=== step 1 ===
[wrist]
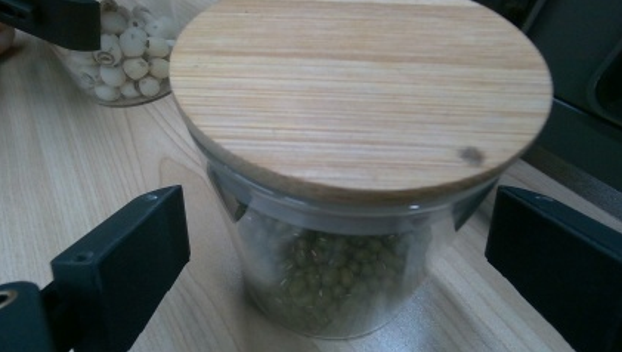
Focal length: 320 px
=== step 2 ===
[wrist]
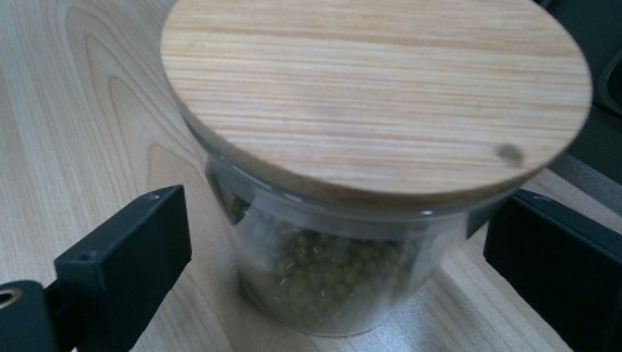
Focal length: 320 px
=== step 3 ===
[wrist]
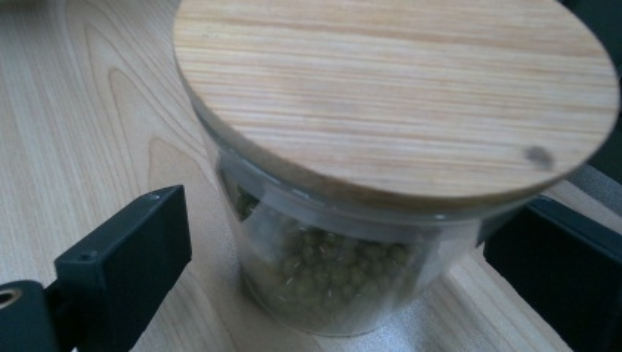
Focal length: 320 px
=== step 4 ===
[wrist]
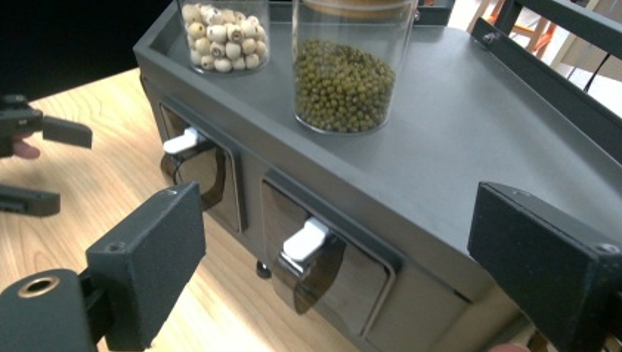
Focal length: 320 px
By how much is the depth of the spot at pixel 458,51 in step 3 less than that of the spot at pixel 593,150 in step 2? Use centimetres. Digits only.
7.9
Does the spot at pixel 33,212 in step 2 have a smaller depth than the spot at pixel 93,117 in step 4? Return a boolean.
true
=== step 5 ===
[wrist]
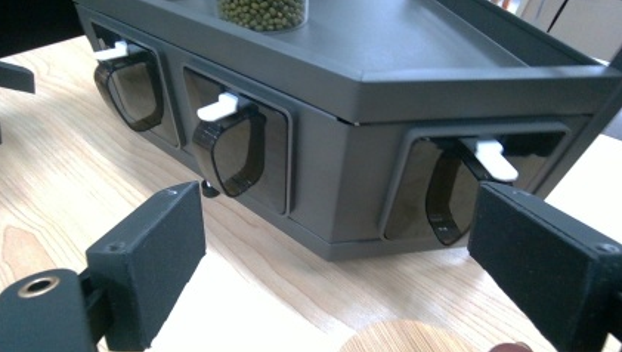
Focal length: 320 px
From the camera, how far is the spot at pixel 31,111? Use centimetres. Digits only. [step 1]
18.9
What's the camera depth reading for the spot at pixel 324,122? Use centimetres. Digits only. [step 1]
5.9
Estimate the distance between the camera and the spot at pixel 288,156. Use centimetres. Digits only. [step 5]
17.2
